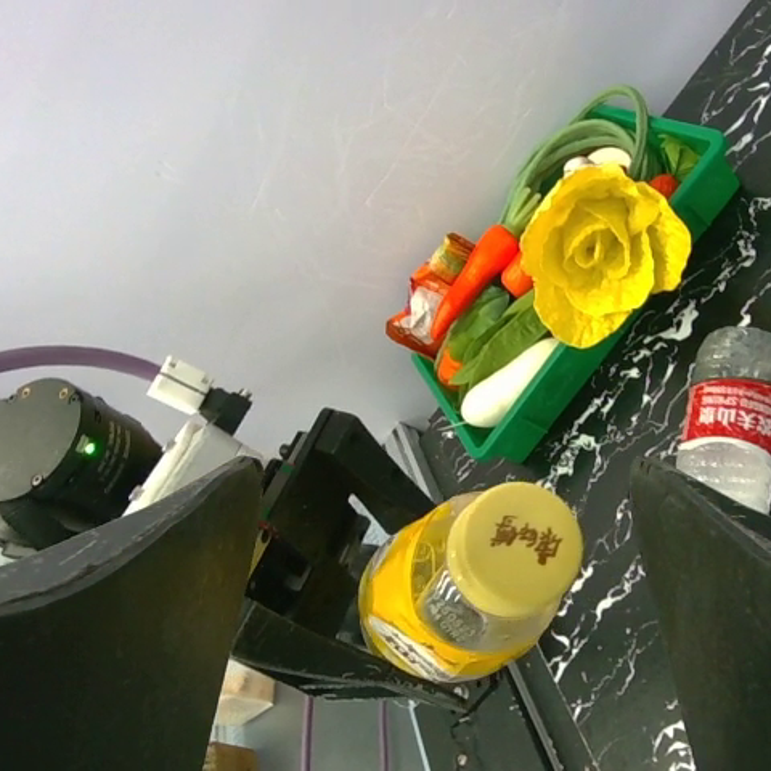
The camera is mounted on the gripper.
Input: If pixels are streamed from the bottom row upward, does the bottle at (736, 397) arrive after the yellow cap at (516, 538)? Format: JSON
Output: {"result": "yes"}
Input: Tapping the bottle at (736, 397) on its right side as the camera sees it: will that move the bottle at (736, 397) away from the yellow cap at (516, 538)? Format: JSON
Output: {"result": "no"}
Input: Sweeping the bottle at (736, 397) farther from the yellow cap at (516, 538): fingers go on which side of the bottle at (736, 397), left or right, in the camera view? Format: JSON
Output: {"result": "left"}
